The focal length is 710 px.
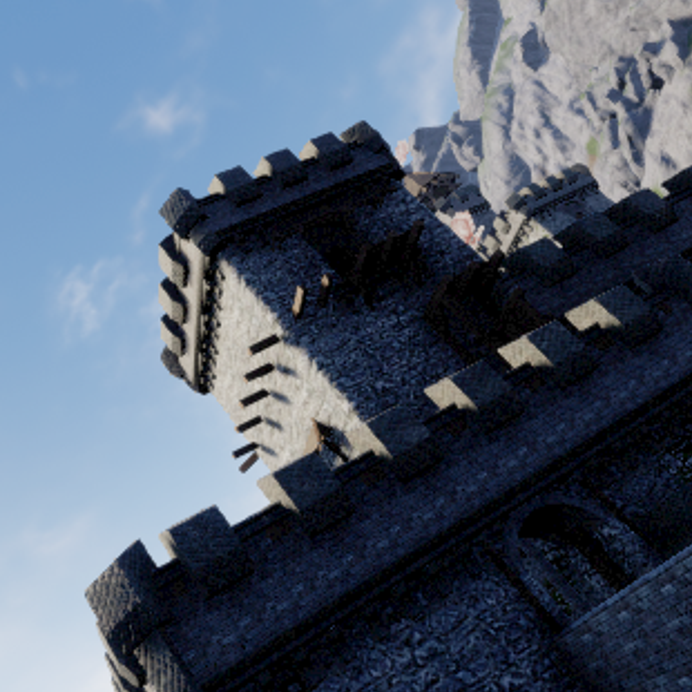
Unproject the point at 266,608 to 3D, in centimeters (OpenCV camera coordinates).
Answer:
(-184, 606, 1582)

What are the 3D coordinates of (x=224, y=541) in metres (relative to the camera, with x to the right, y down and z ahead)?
(-2.87, 4.59, 16.09)

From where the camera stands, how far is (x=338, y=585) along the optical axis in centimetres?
1658

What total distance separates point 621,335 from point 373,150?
16266 millimetres

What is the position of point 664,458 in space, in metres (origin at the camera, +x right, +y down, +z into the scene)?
(8.64, 3.31, 21.69)

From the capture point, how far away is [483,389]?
2066 centimetres

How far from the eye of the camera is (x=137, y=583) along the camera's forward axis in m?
15.1

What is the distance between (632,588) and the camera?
47.9 ft

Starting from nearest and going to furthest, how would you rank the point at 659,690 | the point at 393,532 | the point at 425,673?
the point at 659,690 < the point at 425,673 < the point at 393,532

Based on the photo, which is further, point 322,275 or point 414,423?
point 322,275

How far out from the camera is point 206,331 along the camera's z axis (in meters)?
33.4

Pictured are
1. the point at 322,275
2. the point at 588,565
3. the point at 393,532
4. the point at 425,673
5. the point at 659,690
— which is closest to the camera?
the point at 659,690

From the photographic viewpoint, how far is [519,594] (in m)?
18.0

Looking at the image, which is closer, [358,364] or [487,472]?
[487,472]

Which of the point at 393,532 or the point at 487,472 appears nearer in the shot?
the point at 393,532

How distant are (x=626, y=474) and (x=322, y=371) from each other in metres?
10.8

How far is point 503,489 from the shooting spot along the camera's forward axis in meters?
19.3

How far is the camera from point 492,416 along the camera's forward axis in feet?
66.6

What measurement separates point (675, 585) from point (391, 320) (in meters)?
17.1

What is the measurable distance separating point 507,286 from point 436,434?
10.3m

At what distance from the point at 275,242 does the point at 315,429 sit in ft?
27.6

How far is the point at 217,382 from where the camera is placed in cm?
3576

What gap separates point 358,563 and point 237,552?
2990 mm
